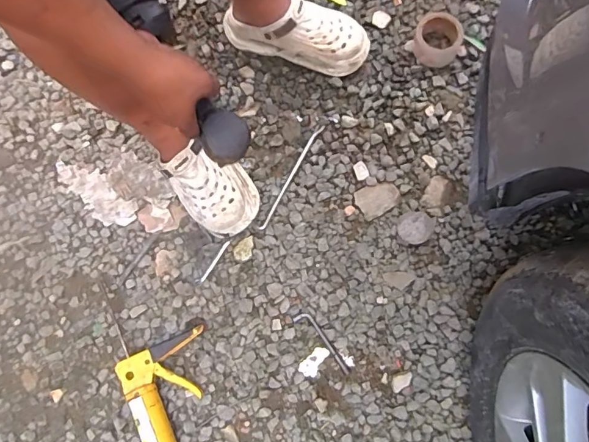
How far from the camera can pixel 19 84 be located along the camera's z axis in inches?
40.96

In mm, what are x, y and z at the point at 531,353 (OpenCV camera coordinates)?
(276, 154, 506)

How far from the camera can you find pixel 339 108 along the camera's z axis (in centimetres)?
96.3

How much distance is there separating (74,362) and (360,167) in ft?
2.19

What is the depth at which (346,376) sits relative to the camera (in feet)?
2.70

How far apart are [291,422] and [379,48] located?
772mm

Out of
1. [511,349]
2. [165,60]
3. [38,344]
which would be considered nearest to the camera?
[165,60]

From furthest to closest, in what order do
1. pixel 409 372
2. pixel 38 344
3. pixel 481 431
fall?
1. pixel 38 344
2. pixel 409 372
3. pixel 481 431

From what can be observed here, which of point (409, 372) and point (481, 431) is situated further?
point (409, 372)

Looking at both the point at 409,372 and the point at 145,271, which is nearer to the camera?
the point at 409,372

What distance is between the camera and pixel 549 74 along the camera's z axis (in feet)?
1.34

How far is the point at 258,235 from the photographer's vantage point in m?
0.90

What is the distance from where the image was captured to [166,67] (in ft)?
1.63

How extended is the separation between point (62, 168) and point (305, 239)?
52.3cm

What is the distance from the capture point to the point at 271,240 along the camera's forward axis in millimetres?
900

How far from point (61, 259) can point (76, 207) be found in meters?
0.11

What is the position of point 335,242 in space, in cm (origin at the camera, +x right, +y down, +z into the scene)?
(8.1, 4.2, 89.0)

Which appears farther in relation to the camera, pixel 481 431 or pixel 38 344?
pixel 38 344

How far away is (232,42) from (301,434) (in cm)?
79.8

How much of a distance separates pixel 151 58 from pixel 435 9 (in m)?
0.73

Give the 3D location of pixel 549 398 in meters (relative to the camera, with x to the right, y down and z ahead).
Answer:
(0.283, 0.197, 0.477)

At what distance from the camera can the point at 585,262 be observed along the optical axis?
1.340 feet

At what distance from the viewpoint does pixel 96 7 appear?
450 millimetres
